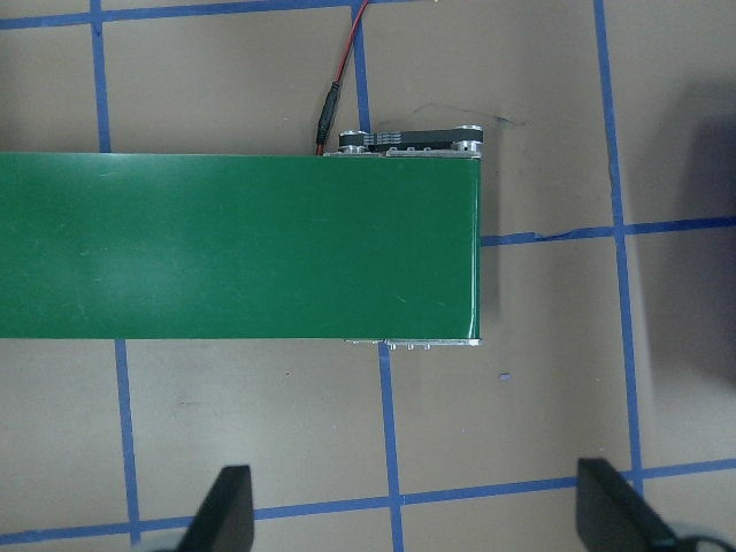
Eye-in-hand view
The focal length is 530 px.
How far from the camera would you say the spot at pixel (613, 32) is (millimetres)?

520 millimetres

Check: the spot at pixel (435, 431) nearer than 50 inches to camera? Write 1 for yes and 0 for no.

1

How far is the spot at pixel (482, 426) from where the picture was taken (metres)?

0.515 metres

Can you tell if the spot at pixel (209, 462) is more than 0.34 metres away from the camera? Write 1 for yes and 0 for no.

1

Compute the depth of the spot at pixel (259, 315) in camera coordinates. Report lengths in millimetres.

435 millimetres

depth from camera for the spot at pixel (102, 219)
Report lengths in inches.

16.9 inches

